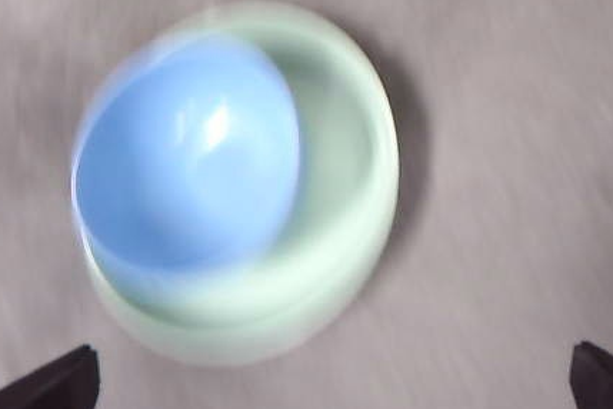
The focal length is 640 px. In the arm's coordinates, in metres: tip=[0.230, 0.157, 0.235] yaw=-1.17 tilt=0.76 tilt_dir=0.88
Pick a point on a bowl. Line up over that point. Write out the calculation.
Bowl: at (187, 162)
Where the gripper would land: (507, 387)
Gap right in the image ≈ -0.172 m
Gap up in the image ≈ 0.127 m
Image right, in the arm's axes = (cos(yaw), sin(yaw)) = (cos(-1.17), sin(-1.17)) = (0.390, -0.921)
Image up, in the arm's axes = (-sin(yaw), cos(yaw)) = (0.921, 0.390)
Move = gap right × image right + gap up × image up = -0.172 × (0.390, -0.921) + 0.127 × (0.921, 0.390) = (0.050, 0.208) m
New position = tip + move = (0.230, 0.157) + (0.050, 0.208) = (0.280, 0.365) m
Distance to move = √(0.050² + 0.208²) = 0.214 m
Already lined up (within 0.02 m)? 0.214 ≥ 0.02, so no
